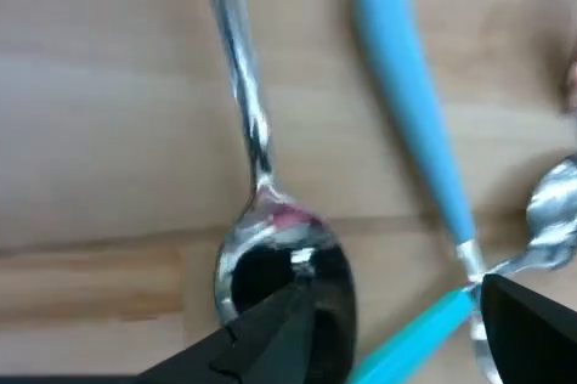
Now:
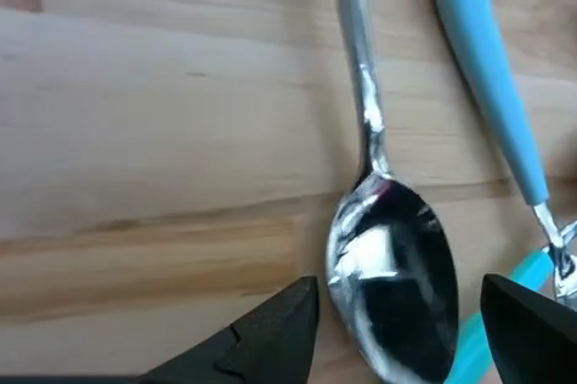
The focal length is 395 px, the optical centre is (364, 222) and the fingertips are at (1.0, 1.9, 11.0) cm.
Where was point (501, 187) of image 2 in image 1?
[423, 223]
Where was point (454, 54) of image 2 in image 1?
[376, 83]
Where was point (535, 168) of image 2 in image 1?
[460, 202]
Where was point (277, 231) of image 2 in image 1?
[164, 262]
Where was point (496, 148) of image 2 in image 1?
[420, 182]
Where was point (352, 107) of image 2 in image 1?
[239, 126]
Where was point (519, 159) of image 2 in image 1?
[442, 191]
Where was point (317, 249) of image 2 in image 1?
[207, 281]
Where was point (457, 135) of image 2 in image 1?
[375, 168]
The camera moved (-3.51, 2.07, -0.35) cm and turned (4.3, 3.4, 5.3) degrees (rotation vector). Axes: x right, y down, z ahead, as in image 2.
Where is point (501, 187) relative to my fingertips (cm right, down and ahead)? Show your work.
Same point in image 1: (423, 223)
Lens distortion: small
With the camera's turn undone = (423, 223) rotated by (-4.3, -3.4, -5.3) degrees = (401, 248)
Parallax in x = 401 − 501 = -100 px
Pixels from centre = 401 − 364 = 37 px
Depth = (focal length × move right − pixels from centre × move ahead) / parallax = (395 × (-3.51) − 37 × (-0.35)) / (-100) = (-1386.45 − (-12.95)) / (-100) = -1373.5 / (-100) = 13.7 cm
Right of the camera = (x − centre x) × depth / focal length = (501 − 364) × 13.7 / 395 = 4.8 cm
Down from the camera = (y − centre y) × depth / focal length = (187 − 222) × 13.7 / 395 = -1.2 cm
Offset = (right, down, depth) − fingertips = (4.8, -1.2, 13.7) − (1.0, 1.9, 11.0) = (3.8, -3.1, 2.7) cm
If I closed now, would that point be between the fingertips? no
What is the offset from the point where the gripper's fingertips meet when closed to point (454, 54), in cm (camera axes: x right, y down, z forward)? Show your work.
Same point in image 1: (376, 83)
Lens distortion: small
With the camera's turn undone = (376, 83) rotated by (-4.3, -3.4, -5.3) degrees = (341, 116)
Parallax in x = 341 − 454 = -113 px
Pixels from centre = 341 − 364 = -23 px
Depth = (focal length × move right − pixels from centre × move ahead) / parallax = (395 × (-3.51) − (-23) × (-0.35)) / (-113) = (-1386.45 − 8.05) / (-113) = -1394.5 / (-113) = 12.3 cm
Right of the camera = (x − centre x) × depth / focal length = (454 − 364) × 12.3 / 395 = 2.8 cm
Down from the camera = (y − centre y) × depth / focal length = (54 − 222) × 12.3 / 395 = -5.2 cm
Offset = (right, down, depth) − fingertips = (2.8, -5.2, 12.3) − (1.0, 1.9, 11.0) = (1.8, -7.1, 1.3) cm
If I closed now, would that point be between the fingertips? no
